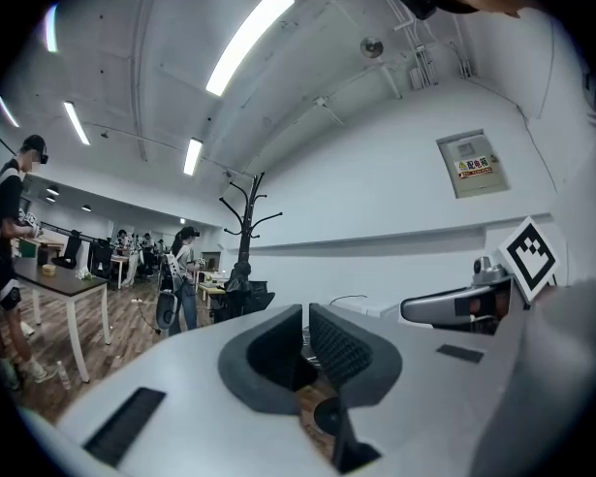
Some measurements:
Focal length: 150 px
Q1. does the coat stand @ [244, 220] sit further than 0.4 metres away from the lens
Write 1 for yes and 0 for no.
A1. 1

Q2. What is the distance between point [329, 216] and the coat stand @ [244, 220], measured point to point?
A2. 0.95 metres

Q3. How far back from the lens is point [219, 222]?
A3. 3.91 metres

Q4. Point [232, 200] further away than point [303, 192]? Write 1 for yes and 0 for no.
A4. 1

